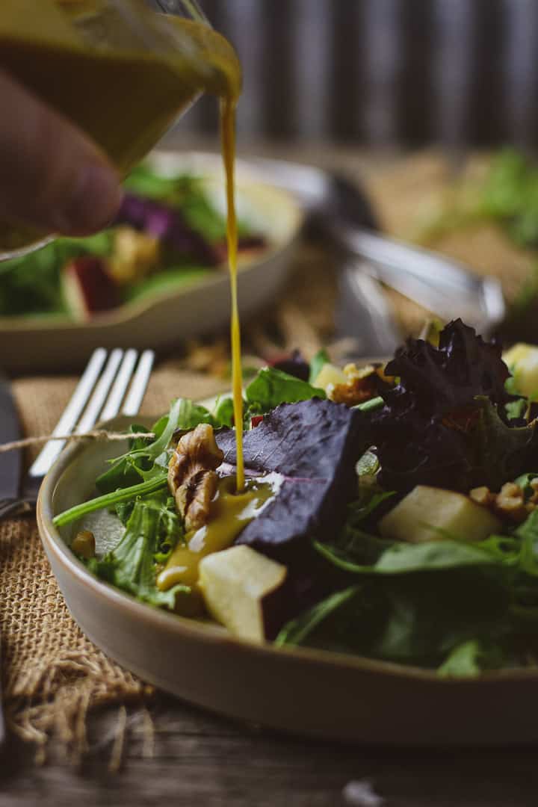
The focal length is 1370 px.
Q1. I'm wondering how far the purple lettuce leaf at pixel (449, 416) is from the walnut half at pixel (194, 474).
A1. approx. 7.0 centimetres

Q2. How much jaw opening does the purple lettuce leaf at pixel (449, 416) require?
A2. approx. 4.3 centimetres

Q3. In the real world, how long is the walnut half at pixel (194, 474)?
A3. approx. 2.8 centimetres

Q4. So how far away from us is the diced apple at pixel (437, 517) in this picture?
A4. approx. 33.3 centimetres

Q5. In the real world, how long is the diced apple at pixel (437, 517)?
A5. approx. 2.8 centimetres

